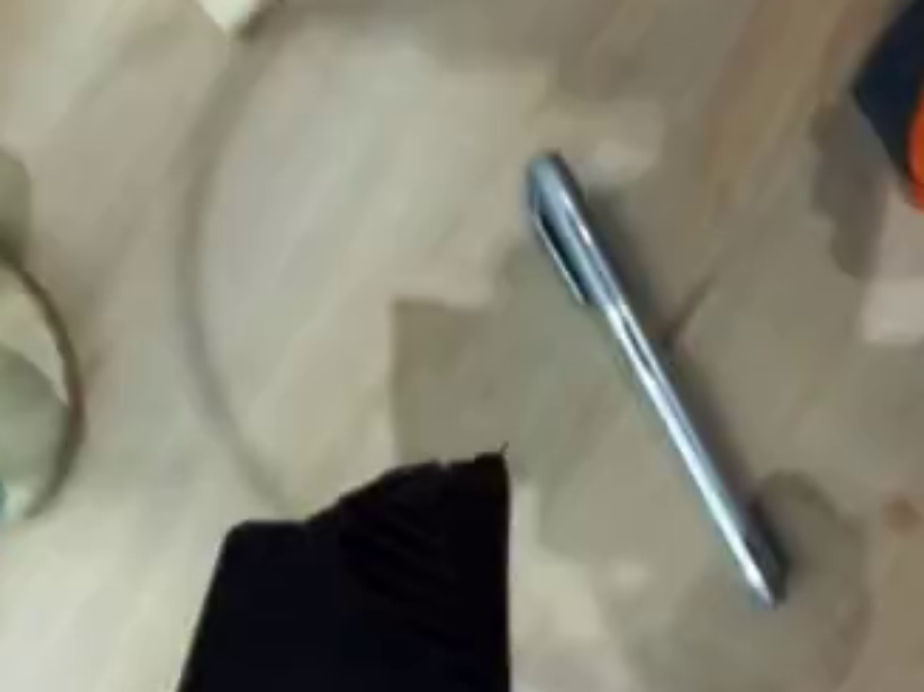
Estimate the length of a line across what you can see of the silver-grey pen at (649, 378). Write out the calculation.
Physical size ≈ 14.0 cm
Edges: (532, 161), (771, 603)
Size in the image = √((771 - 532)² + (603 - 161)²) = 502 px
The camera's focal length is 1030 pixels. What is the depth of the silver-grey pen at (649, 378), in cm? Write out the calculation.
Depth = focal length · physical size / size in the image = 1030 · 14.0 / 502 = 28.7 cm
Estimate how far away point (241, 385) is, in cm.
30.4
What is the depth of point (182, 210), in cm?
29.6
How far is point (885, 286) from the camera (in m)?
0.28
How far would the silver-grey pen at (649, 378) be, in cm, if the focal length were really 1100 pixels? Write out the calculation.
Depth = focal length · physical size / size in the image = 1100 · 14.0 / 502 = 30.7 cm
